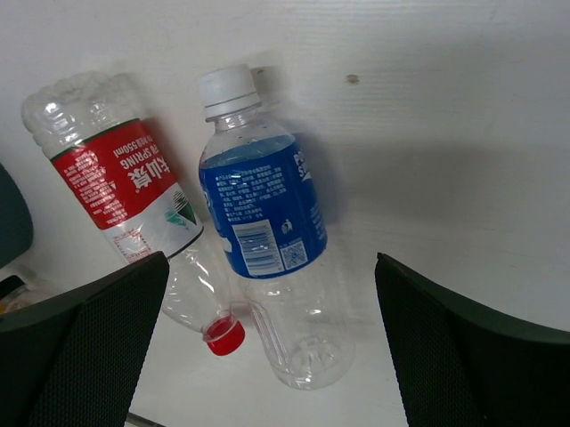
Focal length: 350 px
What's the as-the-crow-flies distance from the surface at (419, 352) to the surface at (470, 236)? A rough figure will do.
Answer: 14cm
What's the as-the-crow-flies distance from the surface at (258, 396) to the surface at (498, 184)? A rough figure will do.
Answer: 32cm
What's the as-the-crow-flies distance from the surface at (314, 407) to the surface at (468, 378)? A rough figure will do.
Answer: 33cm
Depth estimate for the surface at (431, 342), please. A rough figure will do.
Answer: 9cm
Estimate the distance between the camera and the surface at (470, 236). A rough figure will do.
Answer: 21cm
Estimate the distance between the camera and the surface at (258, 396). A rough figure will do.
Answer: 38cm
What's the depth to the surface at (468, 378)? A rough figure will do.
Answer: 7cm
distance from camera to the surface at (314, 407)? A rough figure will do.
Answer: 36cm
